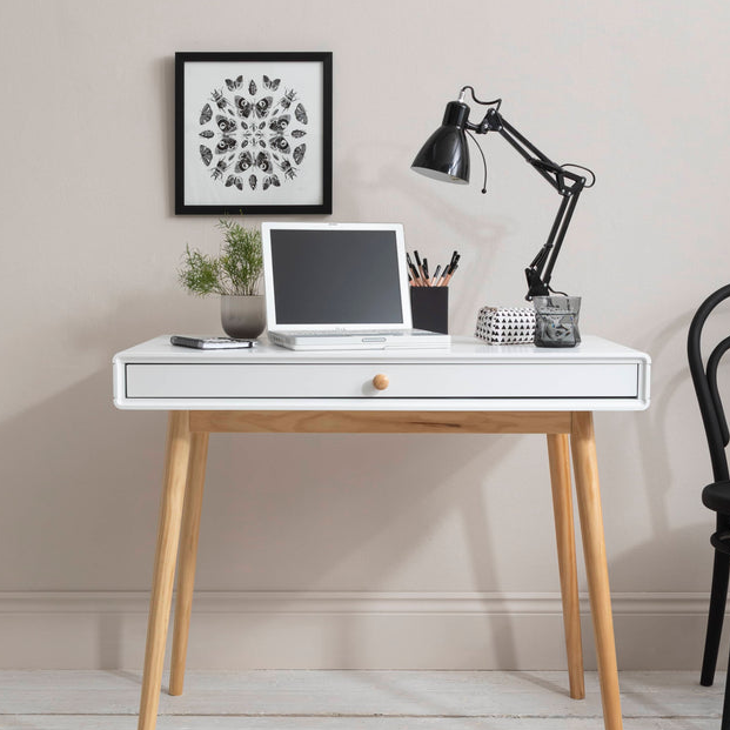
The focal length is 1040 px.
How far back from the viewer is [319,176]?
2329mm

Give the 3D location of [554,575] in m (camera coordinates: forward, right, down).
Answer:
(2.38, 0.44, 0.49)

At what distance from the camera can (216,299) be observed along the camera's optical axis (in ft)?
7.73

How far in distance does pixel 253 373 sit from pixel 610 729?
2.88 ft

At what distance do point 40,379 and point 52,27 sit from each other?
2.54 feet

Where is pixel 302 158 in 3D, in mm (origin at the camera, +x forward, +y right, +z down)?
(2327, -138, -459)

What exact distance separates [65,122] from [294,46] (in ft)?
1.75

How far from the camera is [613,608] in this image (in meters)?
2.37

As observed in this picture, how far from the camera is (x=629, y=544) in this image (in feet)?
7.79

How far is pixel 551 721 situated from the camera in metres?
2.05

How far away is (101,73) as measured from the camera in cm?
232

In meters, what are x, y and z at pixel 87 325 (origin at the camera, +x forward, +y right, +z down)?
(2.36, -0.63, -0.09)

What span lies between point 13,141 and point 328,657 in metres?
1.36

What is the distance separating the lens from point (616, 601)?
2372mm

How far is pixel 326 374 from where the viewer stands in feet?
5.82

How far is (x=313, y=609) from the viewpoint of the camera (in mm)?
2373

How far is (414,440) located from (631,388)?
72cm

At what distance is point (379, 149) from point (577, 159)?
0.44 metres
